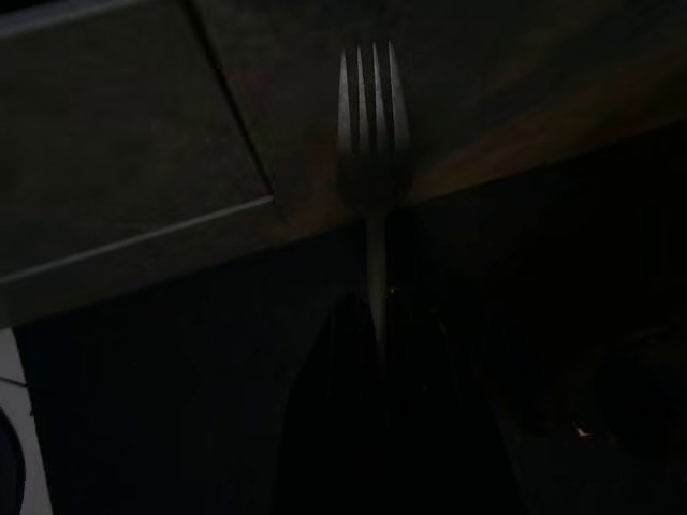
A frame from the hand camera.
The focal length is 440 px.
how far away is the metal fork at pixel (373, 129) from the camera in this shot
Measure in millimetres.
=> It's 141 millimetres away.
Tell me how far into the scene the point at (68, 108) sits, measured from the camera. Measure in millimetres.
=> Roughly 180 millimetres.
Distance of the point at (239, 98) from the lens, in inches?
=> I'd estimate 8.3 inches.
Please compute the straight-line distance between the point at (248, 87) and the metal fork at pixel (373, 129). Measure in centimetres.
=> Straight line: 9.1 centimetres.
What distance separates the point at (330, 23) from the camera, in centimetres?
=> I'd estimate 17.2 centimetres.
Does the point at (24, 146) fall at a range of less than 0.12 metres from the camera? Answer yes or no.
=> No
